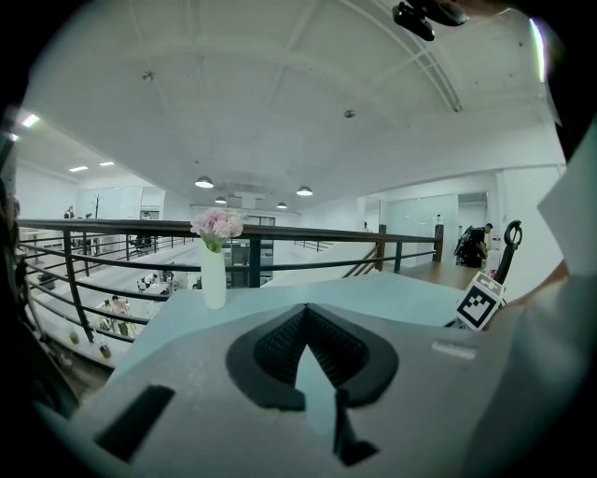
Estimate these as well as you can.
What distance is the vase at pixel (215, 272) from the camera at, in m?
In this image, the depth of the vase at pixel (215, 272) is roughly 0.373 m.
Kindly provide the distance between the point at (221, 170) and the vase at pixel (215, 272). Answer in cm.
The point at (221, 170) and the vase at pixel (215, 272) sit about 558.8 cm from each other.
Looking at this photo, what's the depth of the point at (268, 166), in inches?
The estimated depth of the point at (268, 166) from the camera is 182.5 in.
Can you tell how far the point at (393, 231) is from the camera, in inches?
The point at (393, 231) lies at roughly 182.4 in from the camera.
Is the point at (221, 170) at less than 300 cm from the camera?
no
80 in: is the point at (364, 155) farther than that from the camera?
yes
